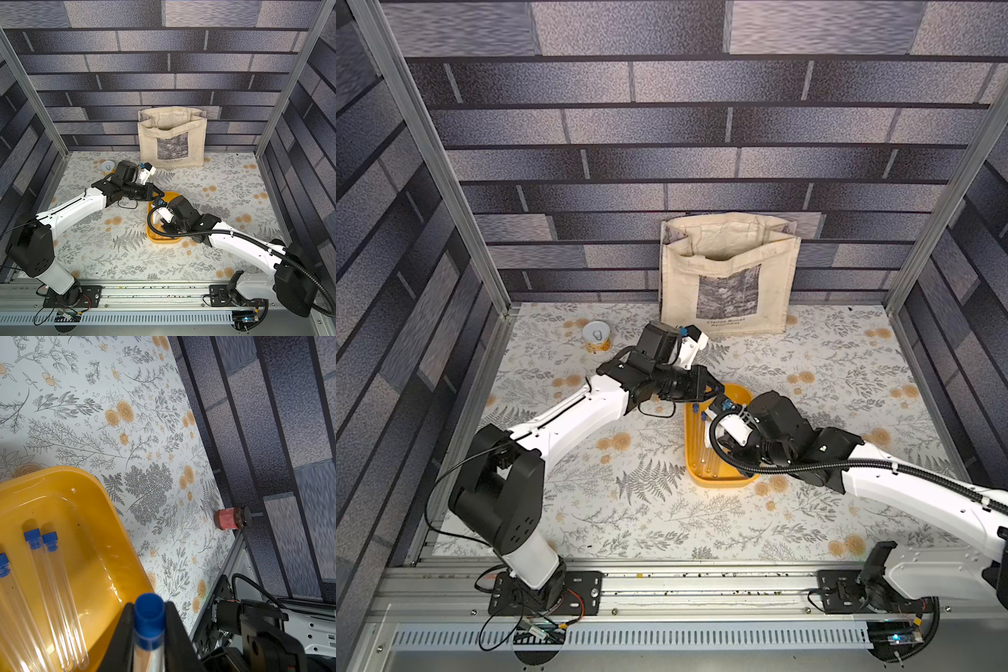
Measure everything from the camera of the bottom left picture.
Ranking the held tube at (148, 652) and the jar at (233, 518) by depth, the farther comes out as the jar.
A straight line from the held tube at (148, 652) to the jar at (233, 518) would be 481 mm long.
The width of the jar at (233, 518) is 55 mm.
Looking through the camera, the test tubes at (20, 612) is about 198 mm away.
